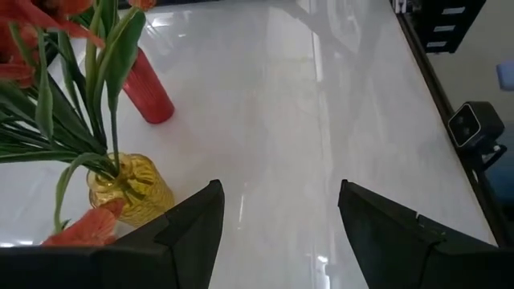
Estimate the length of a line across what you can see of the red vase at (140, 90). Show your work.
Real span: about 5.2 cm
Edge pixels: (129, 97), (159, 80)
Span in the image = sqrt((159 - 129)^2 + (97 - 80)^2) = 34 px
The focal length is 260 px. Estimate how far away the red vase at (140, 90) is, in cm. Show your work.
Distance from the camera = focal length * real span / span in the image = 260 * 5.2 / 34 = 39.8 cm
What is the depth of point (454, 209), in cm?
29.5
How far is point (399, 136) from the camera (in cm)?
35.7
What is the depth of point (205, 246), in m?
0.08
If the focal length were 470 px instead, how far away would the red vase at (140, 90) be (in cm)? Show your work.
Distance from the camera = focal length * real span / span in the image = 470 * 5.2 / 34 = 71.9 cm
